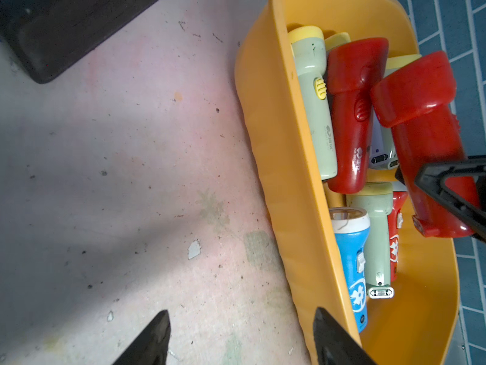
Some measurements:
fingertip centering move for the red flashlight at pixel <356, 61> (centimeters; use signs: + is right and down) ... 10, -10
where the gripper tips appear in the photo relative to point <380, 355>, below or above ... above
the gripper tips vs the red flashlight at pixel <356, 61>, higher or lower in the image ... lower
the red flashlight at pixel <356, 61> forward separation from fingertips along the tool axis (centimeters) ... 14
